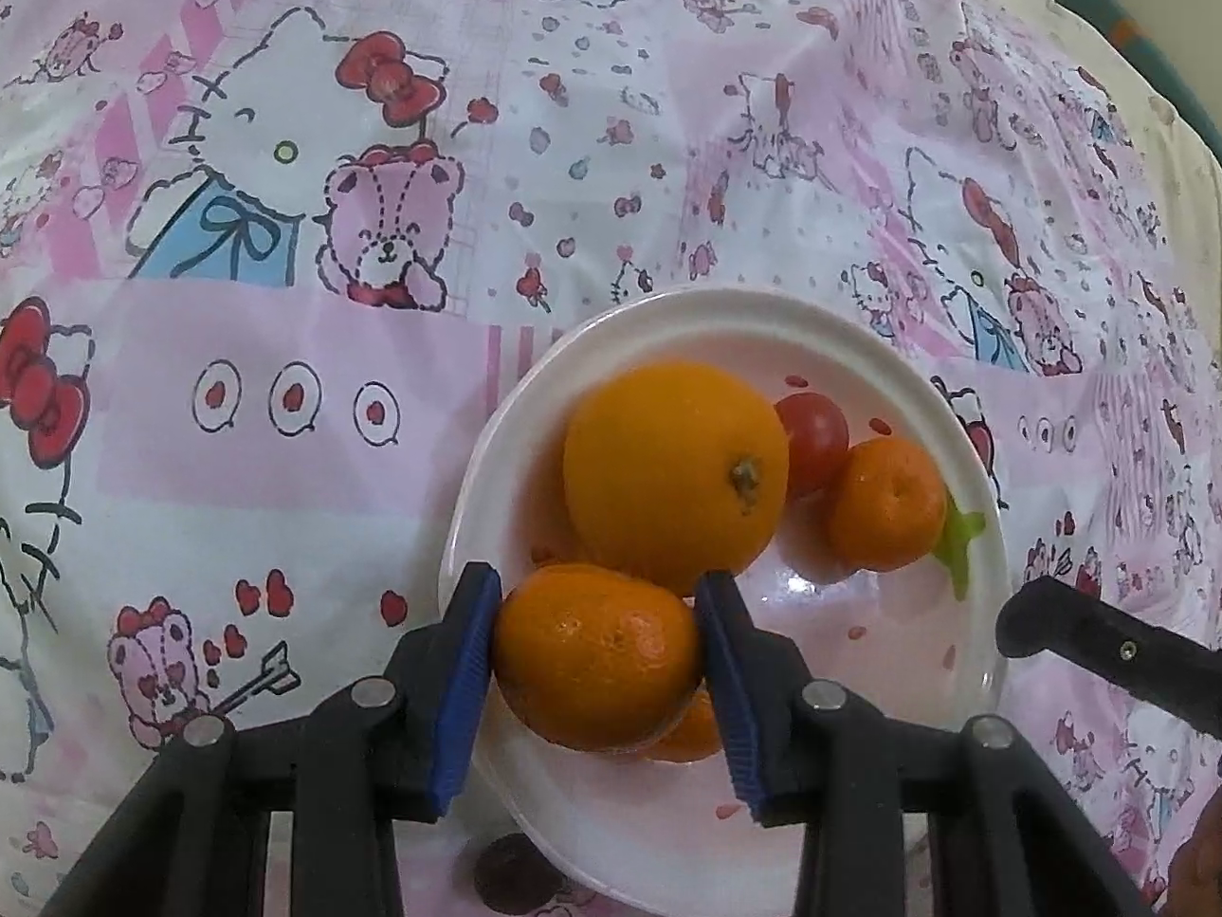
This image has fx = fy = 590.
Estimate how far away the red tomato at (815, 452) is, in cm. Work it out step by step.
Actual span ≈ 3.1 cm
Opposite edges: (807, 391), (821, 489)
Apparent span = √((821 − 807)² + (489 − 391)²) = 99 px
Distance from the camera = focal length × actual span ÷ apparent span = 590 × 3.1 ÷ 99 = 18.5 cm
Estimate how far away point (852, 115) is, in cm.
26.9
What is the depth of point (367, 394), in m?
0.147
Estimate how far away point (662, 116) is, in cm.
19.9
